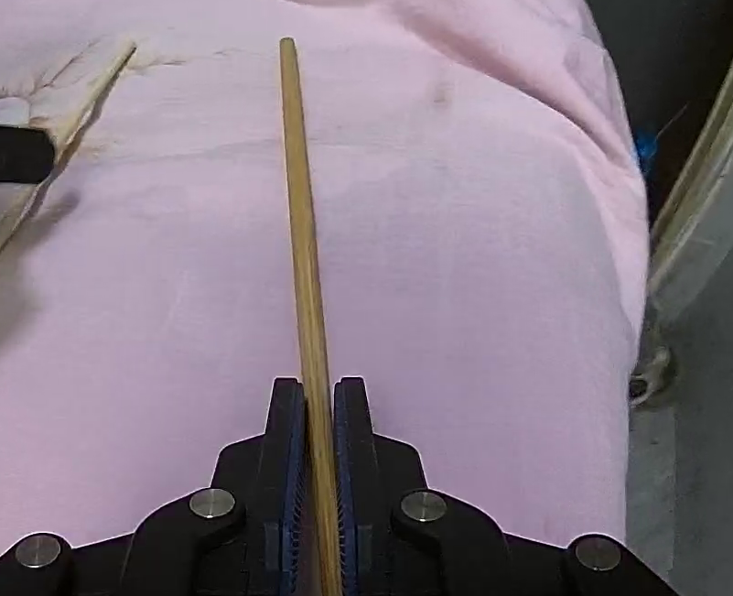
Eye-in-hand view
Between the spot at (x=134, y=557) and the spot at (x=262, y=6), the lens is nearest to the spot at (x=134, y=557).
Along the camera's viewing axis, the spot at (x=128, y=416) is 13 centimetres out.
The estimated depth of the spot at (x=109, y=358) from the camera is 14 centimetres.
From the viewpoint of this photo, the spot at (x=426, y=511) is 8 centimetres away.
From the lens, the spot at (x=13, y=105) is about 20 centimetres away.
